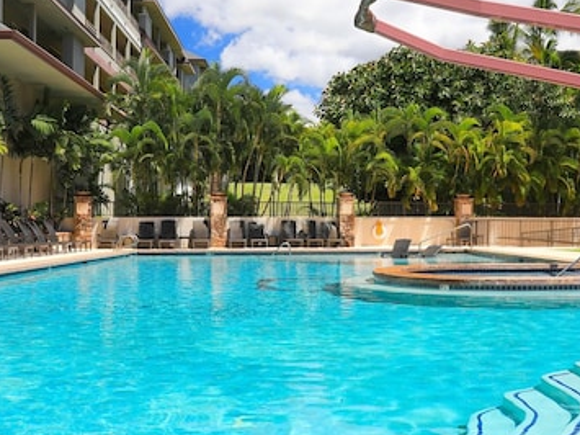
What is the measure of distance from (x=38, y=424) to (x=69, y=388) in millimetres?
922

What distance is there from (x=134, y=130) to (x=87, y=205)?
2862 mm

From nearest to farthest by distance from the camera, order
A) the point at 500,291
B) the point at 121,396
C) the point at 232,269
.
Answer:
1. the point at 121,396
2. the point at 500,291
3. the point at 232,269

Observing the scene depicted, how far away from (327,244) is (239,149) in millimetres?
4340

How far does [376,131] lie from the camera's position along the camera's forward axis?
2674 centimetres

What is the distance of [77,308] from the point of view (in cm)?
1029

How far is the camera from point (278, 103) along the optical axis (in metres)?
25.9

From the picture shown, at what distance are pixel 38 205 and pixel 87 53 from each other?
7922 mm

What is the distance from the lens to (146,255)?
22.4 meters

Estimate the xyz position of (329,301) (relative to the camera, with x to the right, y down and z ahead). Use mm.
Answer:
(562, 1199, 10850)

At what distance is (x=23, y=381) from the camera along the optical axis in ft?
18.8

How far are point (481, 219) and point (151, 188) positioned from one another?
11550mm

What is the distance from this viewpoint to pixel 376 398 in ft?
16.9

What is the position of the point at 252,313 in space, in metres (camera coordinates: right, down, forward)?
(-0.47, 1.22, 9.74)

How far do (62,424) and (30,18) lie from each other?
23.7m

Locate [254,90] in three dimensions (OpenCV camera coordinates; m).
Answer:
(-1.19, -4.23, 25.65)

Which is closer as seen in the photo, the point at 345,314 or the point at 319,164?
the point at 345,314

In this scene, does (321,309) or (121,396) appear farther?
(321,309)

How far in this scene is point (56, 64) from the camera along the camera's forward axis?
71.4ft

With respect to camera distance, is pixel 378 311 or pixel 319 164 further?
pixel 319 164

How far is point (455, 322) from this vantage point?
8667 millimetres

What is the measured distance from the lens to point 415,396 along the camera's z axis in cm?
517

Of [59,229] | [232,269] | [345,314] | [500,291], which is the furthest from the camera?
[59,229]
